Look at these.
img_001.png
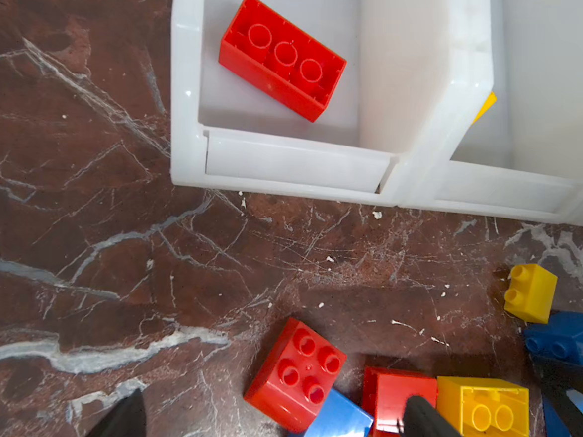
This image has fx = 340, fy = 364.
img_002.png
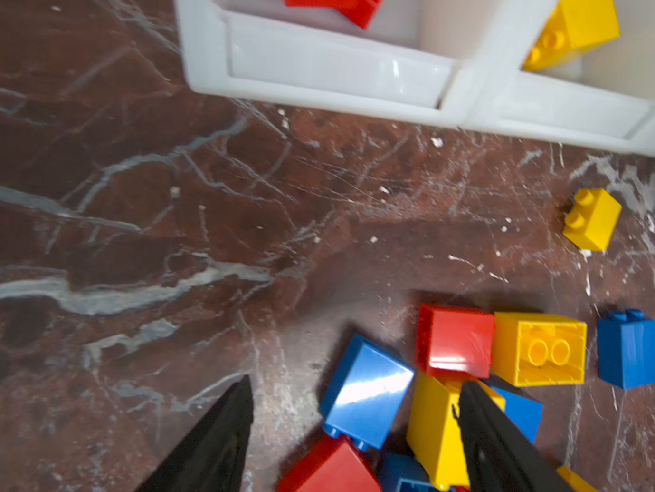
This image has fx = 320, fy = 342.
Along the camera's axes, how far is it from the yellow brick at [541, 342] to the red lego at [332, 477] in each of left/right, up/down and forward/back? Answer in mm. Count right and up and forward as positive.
(-115, -48, -30)
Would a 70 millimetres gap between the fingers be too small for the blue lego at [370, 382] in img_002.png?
no
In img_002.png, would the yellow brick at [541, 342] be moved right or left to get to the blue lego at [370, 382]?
left
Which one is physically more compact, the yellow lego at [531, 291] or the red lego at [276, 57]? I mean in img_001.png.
yellow lego
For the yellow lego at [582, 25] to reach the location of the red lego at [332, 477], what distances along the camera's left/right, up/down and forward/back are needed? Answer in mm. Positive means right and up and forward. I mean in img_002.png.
(-133, -209, -22)
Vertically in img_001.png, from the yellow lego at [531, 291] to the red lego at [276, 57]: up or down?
up
